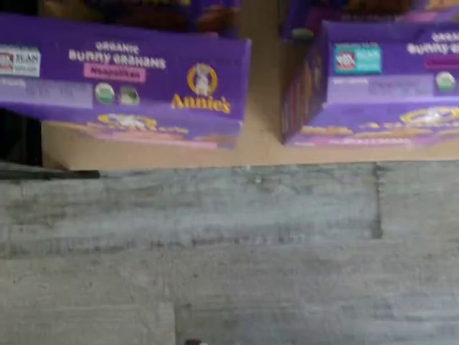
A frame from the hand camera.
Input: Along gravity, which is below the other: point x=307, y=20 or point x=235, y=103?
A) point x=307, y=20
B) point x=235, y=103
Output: A)
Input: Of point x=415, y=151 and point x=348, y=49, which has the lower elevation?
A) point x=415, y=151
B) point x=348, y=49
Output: A)
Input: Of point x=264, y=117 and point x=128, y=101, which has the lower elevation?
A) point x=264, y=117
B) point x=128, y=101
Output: A)
